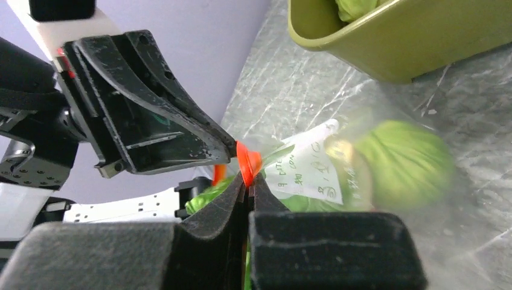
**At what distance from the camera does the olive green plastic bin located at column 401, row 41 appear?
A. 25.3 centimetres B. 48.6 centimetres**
A.

